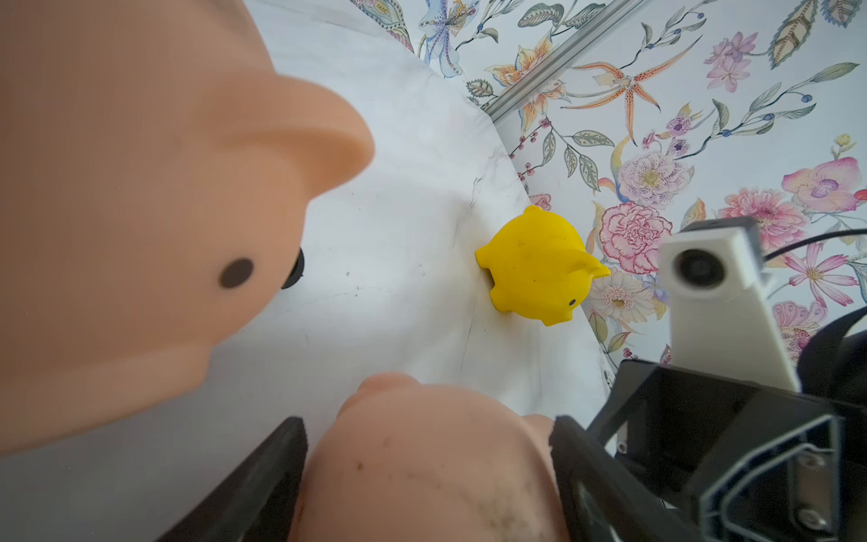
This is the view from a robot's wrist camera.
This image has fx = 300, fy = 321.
> gripper-frame offset to the piggy bank at <170, 153>? I need it in cm. Use signs: + is right and up and forward.
(-4.1, 8.1, -1.2)
